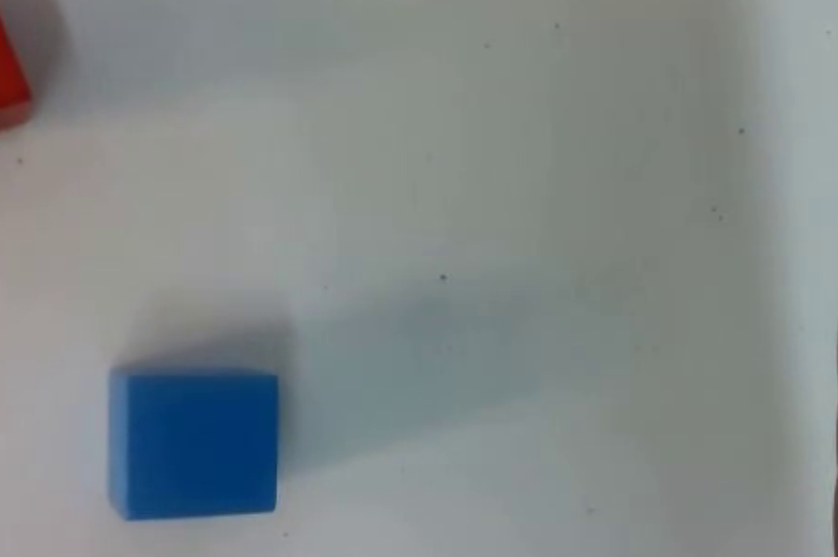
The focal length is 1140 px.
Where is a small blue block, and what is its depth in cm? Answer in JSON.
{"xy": [192, 433], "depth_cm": 22.5}
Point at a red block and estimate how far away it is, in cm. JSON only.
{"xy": [2, 90], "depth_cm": 20.9}
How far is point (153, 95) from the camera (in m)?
0.25
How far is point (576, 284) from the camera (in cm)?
29.6
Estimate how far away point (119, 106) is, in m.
0.24
